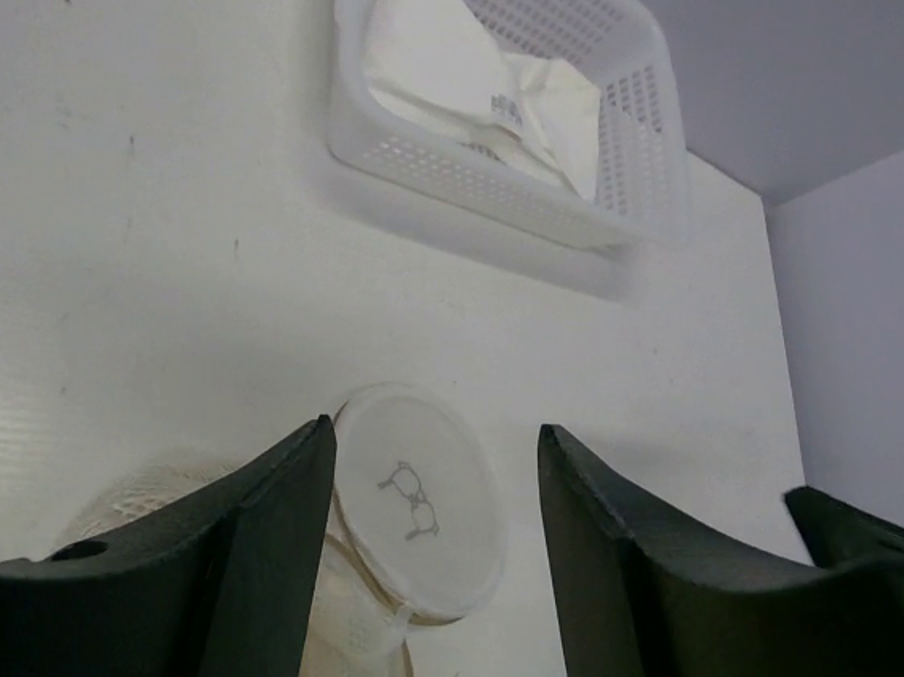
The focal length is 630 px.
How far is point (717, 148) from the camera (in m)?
0.809
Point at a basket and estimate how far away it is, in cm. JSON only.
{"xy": [575, 15], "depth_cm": 59.0}
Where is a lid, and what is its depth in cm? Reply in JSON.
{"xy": [415, 487], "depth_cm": 43.5}
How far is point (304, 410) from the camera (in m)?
0.411
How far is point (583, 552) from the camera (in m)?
0.097
